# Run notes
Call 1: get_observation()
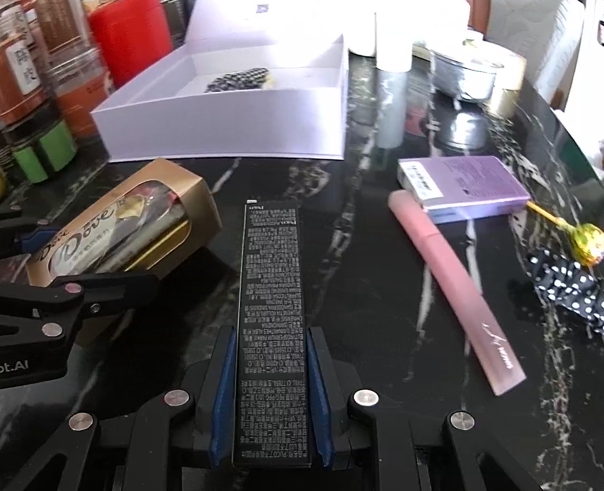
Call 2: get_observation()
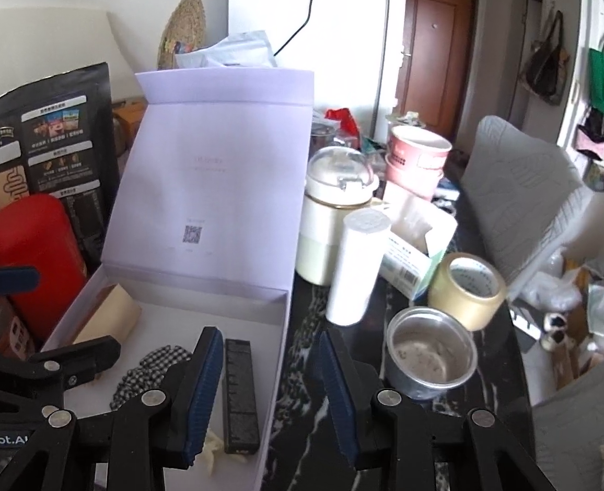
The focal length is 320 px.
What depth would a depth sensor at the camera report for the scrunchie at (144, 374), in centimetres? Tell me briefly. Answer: Roughly 25.0 centimeters from the viewpoint.
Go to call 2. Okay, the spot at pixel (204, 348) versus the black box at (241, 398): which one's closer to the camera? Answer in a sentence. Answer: The spot at pixel (204, 348) is the nearer one.
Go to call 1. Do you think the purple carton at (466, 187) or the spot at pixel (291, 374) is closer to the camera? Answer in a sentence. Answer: It looks like the spot at pixel (291, 374) is nearer.
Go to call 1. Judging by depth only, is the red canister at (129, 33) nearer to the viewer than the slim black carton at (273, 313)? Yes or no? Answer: no
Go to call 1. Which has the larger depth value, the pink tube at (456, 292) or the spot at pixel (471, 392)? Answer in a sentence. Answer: The pink tube at (456, 292), it's more distant.
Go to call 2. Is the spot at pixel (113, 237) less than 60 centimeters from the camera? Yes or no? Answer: yes
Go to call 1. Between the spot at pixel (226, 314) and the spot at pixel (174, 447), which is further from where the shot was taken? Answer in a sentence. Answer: The spot at pixel (226, 314) is deeper.
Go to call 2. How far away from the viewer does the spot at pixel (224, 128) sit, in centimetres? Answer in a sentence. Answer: It's 35.7 centimeters away.
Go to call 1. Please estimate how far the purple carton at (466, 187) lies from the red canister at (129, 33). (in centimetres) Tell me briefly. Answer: Looks like 38.7 centimeters.
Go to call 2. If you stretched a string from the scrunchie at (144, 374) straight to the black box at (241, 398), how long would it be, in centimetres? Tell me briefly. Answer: approx 9.2 centimeters
